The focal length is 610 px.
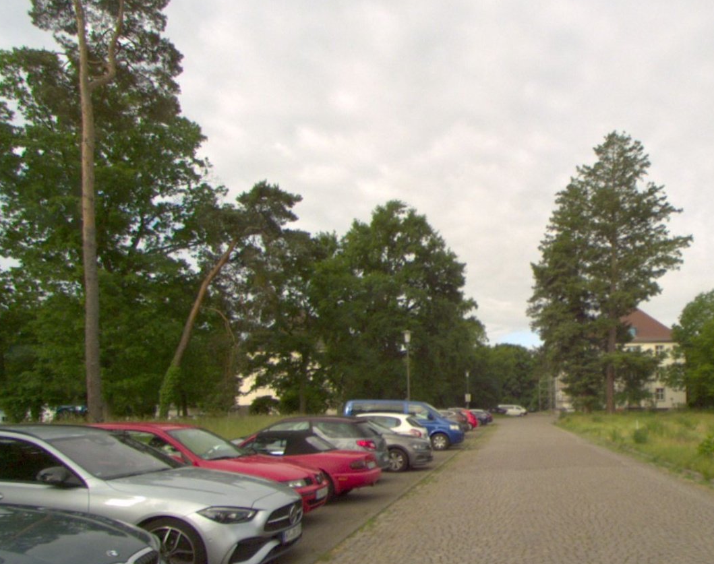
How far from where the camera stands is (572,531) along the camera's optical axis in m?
6.83

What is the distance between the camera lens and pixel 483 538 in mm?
7220

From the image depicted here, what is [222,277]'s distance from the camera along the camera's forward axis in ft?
175

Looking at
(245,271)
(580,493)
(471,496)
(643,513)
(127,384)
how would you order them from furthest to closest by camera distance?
(245,271) > (127,384) > (471,496) > (580,493) > (643,513)

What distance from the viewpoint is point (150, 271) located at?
56.2 m

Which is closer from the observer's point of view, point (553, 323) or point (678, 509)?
point (678, 509)

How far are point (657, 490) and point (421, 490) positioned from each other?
500cm

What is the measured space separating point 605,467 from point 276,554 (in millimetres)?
11046

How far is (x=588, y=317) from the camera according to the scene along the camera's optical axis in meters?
61.8

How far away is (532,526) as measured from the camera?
291 inches

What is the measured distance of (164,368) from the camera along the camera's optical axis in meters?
51.2

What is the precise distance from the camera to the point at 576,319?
205 ft

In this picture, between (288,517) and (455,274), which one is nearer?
(288,517)

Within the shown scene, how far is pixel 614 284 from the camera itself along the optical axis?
60483 mm

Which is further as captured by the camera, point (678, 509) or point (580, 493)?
point (580, 493)

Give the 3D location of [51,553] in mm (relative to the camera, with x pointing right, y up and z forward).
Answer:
(-1838, -1705, 4154)

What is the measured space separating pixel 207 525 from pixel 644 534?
483 cm

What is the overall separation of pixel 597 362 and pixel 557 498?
54.5 metres

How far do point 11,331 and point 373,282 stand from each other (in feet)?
122

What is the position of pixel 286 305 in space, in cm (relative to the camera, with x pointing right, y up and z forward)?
(-586, -240, 6273)

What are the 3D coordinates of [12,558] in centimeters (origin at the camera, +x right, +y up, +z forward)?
(-195, -163, 395)

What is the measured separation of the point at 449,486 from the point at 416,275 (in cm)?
6070

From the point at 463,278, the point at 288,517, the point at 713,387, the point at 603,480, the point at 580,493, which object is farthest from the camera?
the point at 463,278
